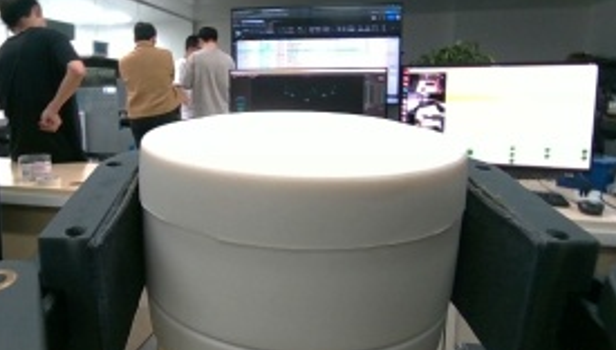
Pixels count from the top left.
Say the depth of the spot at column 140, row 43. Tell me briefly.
Somewhere near 3.29 m.
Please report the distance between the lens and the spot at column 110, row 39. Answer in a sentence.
It's 4.96 m away.
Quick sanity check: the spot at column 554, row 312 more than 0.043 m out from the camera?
Yes
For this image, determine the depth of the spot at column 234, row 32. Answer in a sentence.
The spot at column 234, row 32 sits about 4.06 m away.
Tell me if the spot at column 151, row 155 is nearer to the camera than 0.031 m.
No
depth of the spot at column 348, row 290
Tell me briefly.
Roughly 0.06 m.
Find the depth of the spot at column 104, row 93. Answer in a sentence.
It's 4.58 m away.
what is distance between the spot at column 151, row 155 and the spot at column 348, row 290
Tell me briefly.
Somewhere around 0.03 m.
